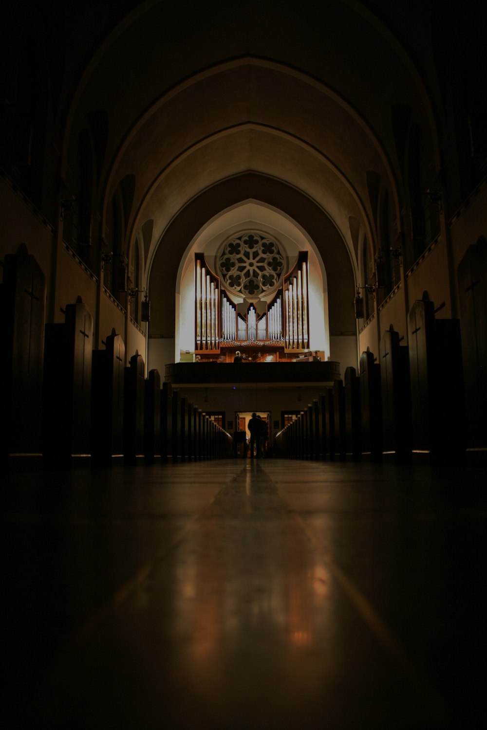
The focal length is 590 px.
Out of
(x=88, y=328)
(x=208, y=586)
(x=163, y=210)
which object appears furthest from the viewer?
(x=163, y=210)

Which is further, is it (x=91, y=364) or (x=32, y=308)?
(x=91, y=364)

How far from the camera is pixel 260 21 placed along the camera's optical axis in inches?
532

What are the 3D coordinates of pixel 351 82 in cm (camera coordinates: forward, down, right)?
(1366, -660, 253)

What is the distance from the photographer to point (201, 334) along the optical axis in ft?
70.5

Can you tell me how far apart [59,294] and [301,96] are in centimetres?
885

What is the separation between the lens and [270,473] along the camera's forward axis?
339 centimetres

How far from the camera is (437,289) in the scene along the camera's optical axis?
1155 centimetres

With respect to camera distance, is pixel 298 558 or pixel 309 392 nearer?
pixel 298 558

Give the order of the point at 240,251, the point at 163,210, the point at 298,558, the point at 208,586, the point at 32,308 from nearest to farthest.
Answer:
1. the point at 208,586
2. the point at 298,558
3. the point at 32,308
4. the point at 163,210
5. the point at 240,251

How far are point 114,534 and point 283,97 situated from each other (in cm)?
1717

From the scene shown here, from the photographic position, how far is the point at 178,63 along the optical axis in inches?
539

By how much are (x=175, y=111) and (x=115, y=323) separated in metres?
5.85

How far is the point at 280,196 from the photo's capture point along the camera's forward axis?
2075cm

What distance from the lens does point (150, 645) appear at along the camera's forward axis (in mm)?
242

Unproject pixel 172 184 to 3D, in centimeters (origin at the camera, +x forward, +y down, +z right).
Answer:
(1869, -577, -227)

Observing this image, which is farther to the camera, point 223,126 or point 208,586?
point 223,126

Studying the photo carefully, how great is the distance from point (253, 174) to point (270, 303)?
4879 mm

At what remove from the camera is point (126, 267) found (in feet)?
53.5

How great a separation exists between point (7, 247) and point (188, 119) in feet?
30.1

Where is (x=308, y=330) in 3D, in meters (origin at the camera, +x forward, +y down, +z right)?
(21.38, -1.25, 2.35)

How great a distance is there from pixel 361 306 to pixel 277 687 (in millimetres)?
18144

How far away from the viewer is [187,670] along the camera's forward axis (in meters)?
0.22
